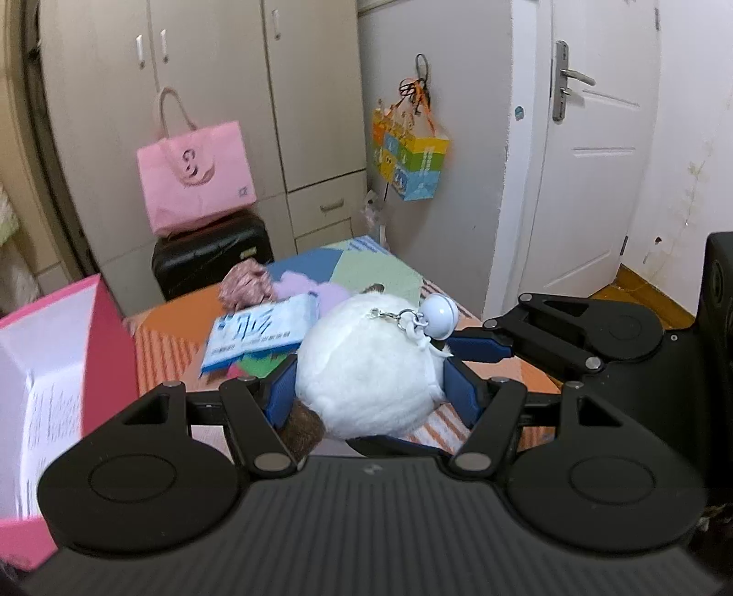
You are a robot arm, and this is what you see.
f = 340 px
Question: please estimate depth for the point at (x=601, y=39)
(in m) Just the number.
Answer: 0.626

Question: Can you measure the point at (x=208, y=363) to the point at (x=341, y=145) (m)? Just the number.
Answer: 1.059

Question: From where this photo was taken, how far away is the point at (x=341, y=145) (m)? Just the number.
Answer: 1.179

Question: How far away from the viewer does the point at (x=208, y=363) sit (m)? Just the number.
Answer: 0.295

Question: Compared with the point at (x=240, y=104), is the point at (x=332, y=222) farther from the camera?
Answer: yes

